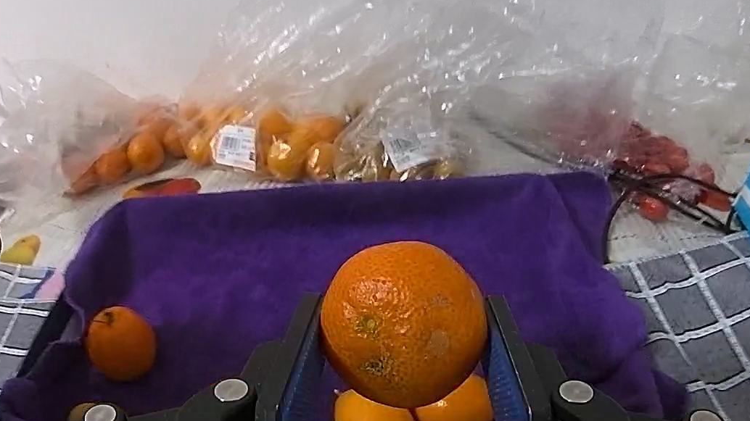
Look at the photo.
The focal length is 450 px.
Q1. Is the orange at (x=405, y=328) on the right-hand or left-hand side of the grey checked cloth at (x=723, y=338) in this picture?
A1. Left.

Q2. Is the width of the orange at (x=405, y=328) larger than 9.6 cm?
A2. No.

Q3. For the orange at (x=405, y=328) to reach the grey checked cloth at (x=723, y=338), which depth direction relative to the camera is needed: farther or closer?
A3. Farther.

